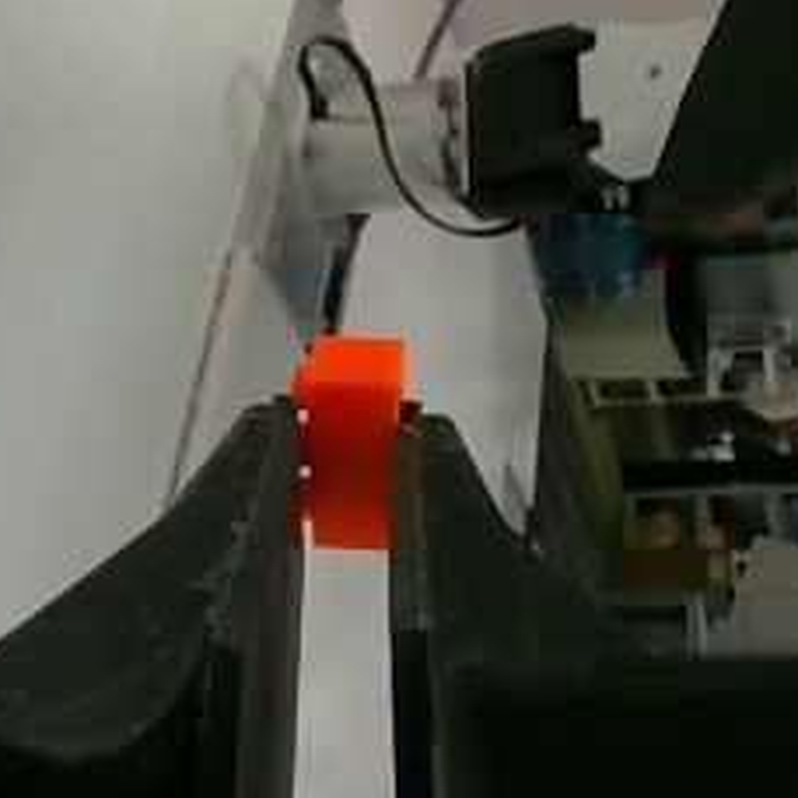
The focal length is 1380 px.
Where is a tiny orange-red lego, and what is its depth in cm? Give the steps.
Position in the image: (351, 439)
Edge pixels: (350, 337), (350, 547)
Span in pixels = 547 − 337 = 210 px
Physical span ≈ 2.2 cm
Depth = focal length × physical span ÷ span in pixels = 1380 × 2.2 ÷ 210 = 14.5 cm
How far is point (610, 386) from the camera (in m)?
5.769
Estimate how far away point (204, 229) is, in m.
0.597
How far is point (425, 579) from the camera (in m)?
0.095
